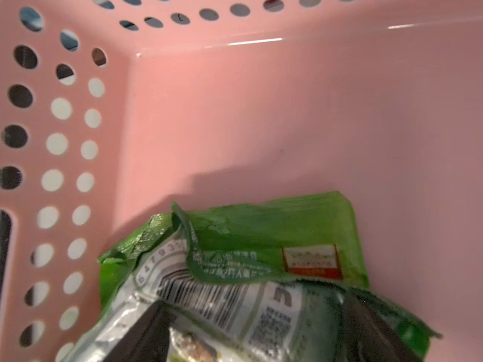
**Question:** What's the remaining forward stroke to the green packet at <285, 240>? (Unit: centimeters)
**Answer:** about 2.3 cm

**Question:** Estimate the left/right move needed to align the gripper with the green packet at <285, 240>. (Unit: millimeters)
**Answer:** right by 15 mm

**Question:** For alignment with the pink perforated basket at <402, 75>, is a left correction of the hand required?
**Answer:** no

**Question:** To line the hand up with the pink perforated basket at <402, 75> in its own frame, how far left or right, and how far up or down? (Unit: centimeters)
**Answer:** right by 6.5 cm; up by 7.0 cm

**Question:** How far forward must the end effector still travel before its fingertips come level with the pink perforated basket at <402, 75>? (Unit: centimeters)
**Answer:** about 5.2 cm

